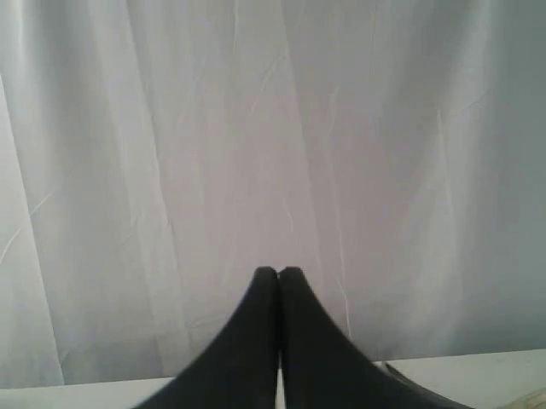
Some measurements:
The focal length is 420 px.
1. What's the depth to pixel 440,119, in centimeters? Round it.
About 74 centimeters.
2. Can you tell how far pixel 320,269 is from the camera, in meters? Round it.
It's roughly 0.78 meters from the lens.
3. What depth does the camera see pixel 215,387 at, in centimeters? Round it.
The depth is 6 centimeters.
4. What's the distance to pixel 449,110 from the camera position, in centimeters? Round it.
Estimated at 73 centimeters.
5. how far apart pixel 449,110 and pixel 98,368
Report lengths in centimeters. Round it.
About 81 centimeters.
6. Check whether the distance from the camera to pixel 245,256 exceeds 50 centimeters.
yes
